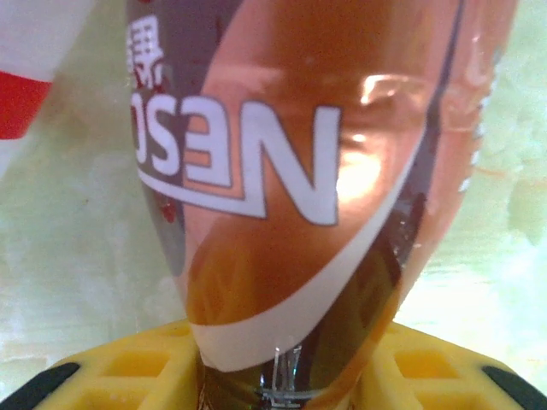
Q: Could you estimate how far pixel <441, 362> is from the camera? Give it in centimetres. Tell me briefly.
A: From where the picture was taken, pixel <441, 362> is about 6.6 cm away.
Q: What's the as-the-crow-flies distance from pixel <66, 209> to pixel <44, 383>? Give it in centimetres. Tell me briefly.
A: A straight line from pixel <66, 209> to pixel <44, 383> would be 5.0 cm long.
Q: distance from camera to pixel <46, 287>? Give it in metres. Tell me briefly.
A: From where the picture was taken, pixel <46, 287> is about 0.096 m away.
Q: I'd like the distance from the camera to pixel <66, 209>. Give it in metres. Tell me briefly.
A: The z-distance from the camera to pixel <66, 209> is 0.092 m.
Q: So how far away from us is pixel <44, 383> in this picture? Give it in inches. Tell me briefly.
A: The range from the camera to pixel <44, 383> is 2.2 in.
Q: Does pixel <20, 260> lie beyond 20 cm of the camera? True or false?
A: False.
